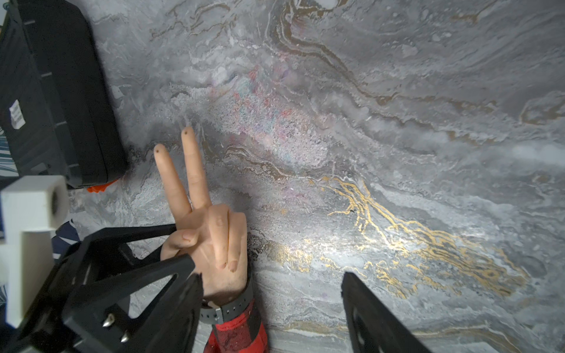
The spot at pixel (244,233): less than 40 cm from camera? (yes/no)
yes
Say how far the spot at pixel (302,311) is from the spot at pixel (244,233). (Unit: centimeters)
Best guess: 11.7 cm.
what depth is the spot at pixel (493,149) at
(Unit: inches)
5.4 in.
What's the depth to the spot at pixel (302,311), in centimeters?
The spot at pixel (302,311) sits about 23.7 cm away.
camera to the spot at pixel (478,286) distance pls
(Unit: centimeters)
Approximately 15.4 cm.
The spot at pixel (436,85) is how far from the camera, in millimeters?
Roughly 145 mm.
